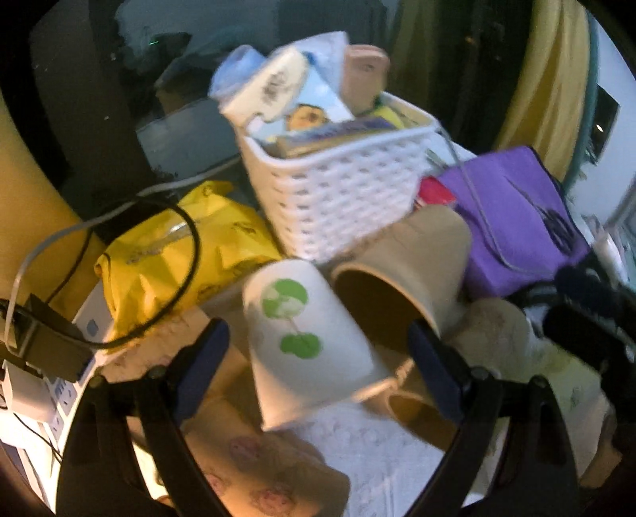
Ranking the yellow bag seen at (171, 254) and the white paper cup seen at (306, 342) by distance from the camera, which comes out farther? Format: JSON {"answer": "yellow bag"}
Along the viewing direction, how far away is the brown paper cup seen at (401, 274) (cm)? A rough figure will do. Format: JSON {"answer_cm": 11}
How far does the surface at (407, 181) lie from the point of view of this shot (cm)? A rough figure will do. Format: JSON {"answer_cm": 13}
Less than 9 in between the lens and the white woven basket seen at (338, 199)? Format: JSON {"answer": true}
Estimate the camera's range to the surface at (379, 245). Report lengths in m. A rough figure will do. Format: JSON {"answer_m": 0.12}
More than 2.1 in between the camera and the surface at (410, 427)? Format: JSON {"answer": true}
